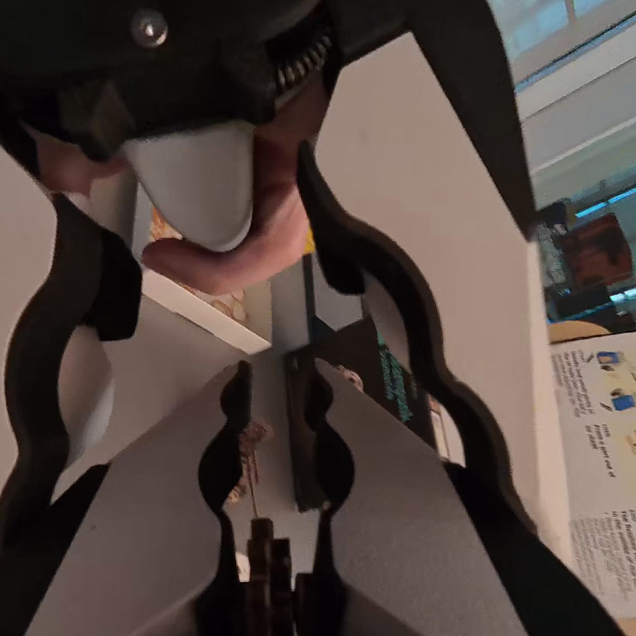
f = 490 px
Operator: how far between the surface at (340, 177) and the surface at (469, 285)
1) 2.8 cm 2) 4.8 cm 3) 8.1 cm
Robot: 1) 2.8 cm
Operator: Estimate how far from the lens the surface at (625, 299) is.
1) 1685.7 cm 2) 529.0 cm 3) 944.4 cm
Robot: 2) 529.0 cm
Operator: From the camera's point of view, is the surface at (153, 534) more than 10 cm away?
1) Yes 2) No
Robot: 2) No
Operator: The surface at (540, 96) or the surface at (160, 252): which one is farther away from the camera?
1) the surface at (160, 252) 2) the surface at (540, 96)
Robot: 2) the surface at (540, 96)
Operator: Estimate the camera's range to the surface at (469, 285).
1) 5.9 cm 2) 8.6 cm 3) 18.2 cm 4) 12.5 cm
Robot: 2) 8.6 cm
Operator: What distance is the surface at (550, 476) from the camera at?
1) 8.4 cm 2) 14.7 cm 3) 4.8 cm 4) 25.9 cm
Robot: 1) 8.4 cm
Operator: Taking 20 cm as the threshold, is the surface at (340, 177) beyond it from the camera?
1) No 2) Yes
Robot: 1) No
